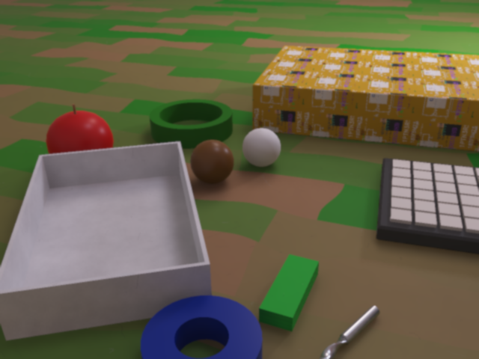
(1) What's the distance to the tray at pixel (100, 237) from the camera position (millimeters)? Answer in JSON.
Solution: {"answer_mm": 407}
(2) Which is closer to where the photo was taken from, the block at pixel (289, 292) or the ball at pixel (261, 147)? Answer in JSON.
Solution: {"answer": "block"}
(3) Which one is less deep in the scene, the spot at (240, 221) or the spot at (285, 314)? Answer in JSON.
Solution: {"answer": "spot at (285, 314)"}
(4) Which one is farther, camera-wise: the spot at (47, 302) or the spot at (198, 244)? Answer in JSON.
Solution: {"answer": "spot at (198, 244)"}
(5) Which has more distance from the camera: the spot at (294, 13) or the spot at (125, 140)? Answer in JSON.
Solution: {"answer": "spot at (294, 13)"}
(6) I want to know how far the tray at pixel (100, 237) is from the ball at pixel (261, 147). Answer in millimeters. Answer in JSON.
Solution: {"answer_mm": 181}
